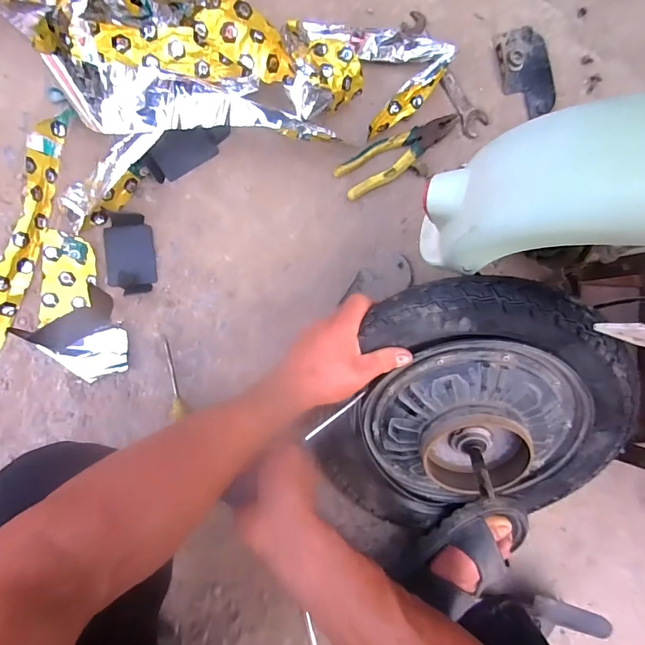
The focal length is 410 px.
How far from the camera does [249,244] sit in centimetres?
56.4

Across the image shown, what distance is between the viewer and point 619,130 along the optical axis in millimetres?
280

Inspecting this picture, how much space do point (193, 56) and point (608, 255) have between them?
56.6 cm

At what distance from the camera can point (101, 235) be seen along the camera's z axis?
21.04 inches

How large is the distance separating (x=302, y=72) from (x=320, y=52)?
1.59 inches

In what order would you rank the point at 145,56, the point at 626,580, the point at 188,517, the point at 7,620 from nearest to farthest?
the point at 7,620
the point at 188,517
the point at 145,56
the point at 626,580

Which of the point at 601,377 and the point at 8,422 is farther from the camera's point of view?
the point at 8,422

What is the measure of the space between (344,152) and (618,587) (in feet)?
2.690

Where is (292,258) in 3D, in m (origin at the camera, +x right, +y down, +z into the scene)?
(-0.042, -0.089, 0.567)

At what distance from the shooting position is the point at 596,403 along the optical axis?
0.457 m

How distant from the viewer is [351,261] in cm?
58.1

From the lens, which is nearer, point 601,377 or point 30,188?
point 601,377

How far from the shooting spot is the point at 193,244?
1.828 ft

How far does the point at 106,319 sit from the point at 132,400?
11.3cm

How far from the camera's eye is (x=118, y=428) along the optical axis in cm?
54.9

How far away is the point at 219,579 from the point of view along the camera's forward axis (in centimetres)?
57.6

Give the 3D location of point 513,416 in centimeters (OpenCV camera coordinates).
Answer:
(21.1, 10.4, 45.3)

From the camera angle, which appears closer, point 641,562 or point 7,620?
point 7,620

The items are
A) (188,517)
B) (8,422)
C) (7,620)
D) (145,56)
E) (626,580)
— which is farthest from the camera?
(626,580)

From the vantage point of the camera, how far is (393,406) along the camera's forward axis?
475mm

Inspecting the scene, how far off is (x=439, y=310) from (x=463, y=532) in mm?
319

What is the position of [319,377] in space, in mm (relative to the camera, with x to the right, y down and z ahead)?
(-3, 56, 413)

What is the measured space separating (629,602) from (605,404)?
1.547 ft
